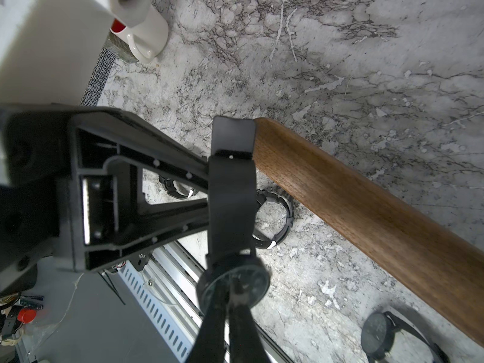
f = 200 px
Input: How far do the arm's fingertips sit from the bare wooden stand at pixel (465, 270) (m)?
Output: 0.171 m
